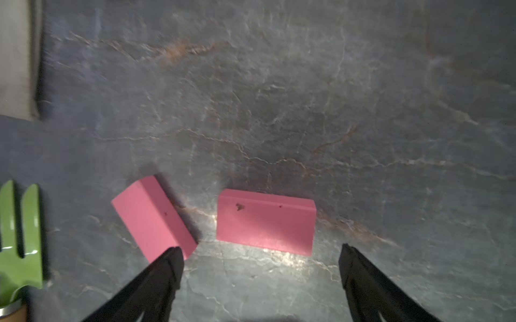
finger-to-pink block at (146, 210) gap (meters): 0.08
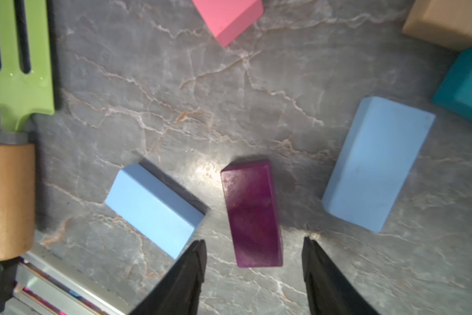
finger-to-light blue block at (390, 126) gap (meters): 0.09
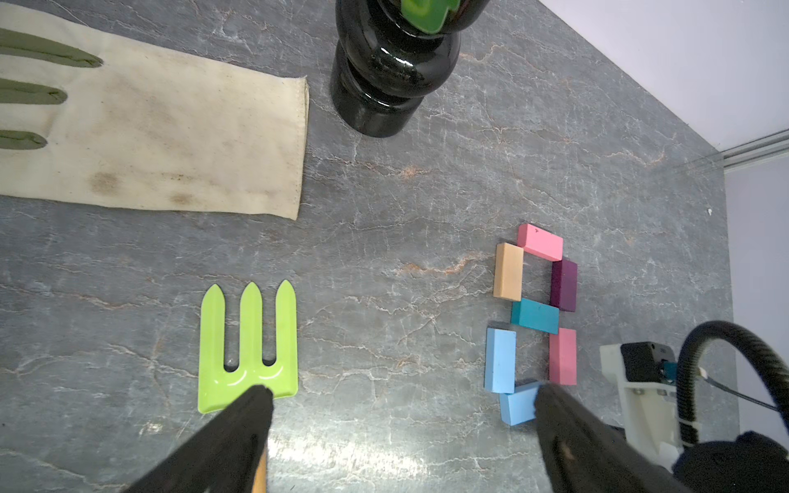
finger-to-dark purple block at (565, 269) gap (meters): 0.34
